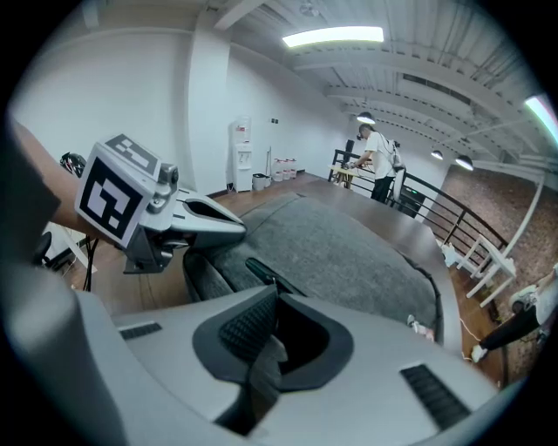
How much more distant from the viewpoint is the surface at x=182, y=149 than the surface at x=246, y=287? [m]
1.39 meters
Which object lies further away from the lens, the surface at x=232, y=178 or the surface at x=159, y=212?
The surface at x=232, y=178
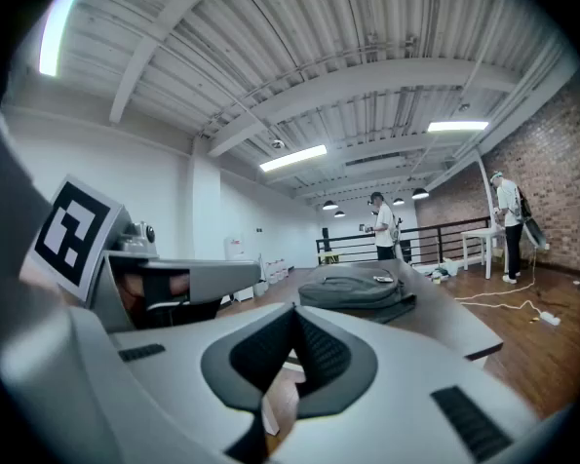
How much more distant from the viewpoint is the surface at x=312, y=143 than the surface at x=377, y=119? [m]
0.78 meters
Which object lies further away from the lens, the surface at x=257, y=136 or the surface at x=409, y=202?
The surface at x=409, y=202
